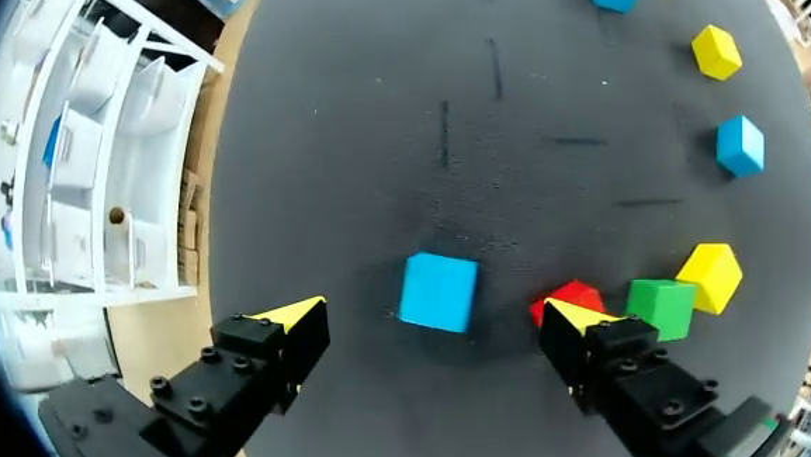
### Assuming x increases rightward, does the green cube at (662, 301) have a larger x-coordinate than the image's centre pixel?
yes

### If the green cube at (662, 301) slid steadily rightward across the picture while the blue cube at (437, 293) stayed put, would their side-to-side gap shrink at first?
no

